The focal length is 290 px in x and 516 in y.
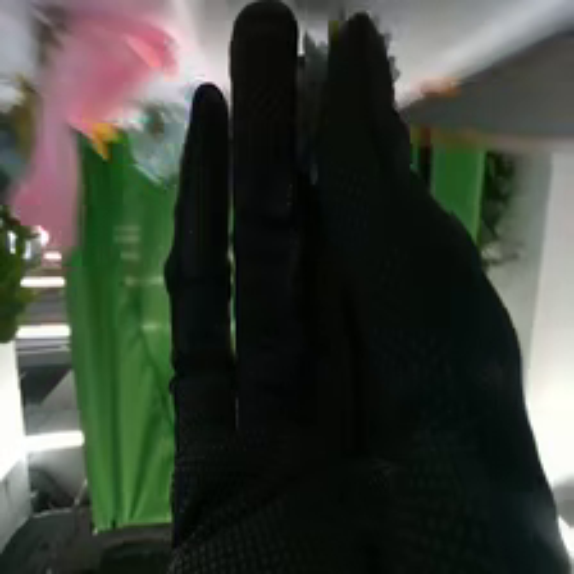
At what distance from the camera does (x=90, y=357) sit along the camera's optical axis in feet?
3.832

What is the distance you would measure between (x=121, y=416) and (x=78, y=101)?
132.7cm

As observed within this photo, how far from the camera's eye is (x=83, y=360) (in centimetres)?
116.7

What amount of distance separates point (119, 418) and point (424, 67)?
1.384m

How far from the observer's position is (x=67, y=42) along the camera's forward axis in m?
0.104

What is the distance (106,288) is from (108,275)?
3.1 cm

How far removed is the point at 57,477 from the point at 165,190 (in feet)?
6.264

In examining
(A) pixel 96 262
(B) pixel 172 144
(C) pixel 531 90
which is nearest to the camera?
(C) pixel 531 90

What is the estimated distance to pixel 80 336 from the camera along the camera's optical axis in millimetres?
1160

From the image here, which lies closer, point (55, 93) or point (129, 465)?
point (55, 93)

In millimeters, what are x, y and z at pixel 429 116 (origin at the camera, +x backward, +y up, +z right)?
(-204, 67, 99)

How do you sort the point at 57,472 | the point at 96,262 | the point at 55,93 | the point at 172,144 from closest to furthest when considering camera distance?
the point at 55,93 → the point at 172,144 → the point at 96,262 → the point at 57,472

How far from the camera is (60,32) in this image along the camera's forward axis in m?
0.103

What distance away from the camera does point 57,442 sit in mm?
2162

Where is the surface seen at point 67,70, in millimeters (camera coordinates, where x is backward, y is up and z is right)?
(-104, 44, -81)

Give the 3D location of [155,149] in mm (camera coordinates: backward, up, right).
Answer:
(-217, 57, -101)

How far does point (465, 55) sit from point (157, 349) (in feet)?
4.415

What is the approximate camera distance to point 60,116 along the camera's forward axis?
105 millimetres

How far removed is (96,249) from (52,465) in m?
1.662

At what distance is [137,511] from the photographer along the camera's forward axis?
124.1 centimetres

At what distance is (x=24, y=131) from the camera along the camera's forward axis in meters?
0.172
